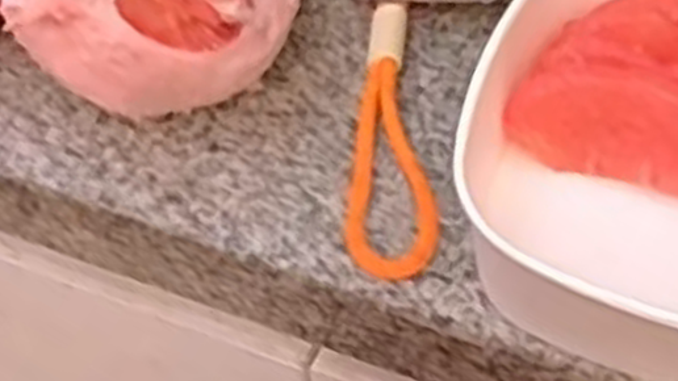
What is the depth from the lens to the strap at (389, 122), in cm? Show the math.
Edge pixels: (391, 2), (391, 283)
Actual size across the line of sight: about 10.7 cm
Apparent size = 283 - 2 = 281 px
Focal length: about 1030 px
Distance from the camera = focal length * actual size / apparent size = 1030 * 10.7 / 281 = 39.2 cm
